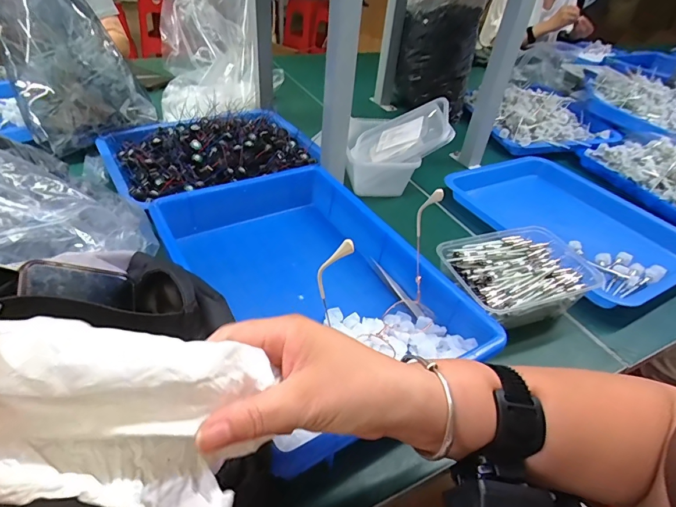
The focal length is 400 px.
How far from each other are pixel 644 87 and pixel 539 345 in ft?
2.507

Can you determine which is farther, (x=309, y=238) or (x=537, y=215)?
(x=537, y=215)

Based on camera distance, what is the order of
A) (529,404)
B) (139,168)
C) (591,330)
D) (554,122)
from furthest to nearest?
(554,122) → (139,168) → (591,330) → (529,404)

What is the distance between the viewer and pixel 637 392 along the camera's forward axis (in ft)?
0.927

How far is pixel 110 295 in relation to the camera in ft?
0.976

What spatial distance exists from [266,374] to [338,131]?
0.464m

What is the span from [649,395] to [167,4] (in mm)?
959

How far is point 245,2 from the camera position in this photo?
2.896 feet

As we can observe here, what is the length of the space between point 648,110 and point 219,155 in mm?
888

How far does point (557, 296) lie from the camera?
44.6 centimetres

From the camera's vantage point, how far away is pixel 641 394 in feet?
0.925

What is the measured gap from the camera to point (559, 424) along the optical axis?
25.6 centimetres

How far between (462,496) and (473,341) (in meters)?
0.181

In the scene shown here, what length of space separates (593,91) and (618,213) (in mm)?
425

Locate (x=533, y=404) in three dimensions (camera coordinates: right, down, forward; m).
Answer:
(0.124, 0.096, 0.256)

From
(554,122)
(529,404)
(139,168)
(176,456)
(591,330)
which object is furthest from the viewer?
(554,122)

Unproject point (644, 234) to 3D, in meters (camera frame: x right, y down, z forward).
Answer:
(0.481, -0.030, 0.631)

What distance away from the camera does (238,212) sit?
0.573 m

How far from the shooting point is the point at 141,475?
201 millimetres

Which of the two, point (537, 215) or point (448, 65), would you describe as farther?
point (448, 65)

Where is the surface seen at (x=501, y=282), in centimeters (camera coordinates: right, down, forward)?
(18.3, 3.3, 44.9)

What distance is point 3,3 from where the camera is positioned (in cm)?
63.4

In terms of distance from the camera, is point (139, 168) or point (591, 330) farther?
point (139, 168)
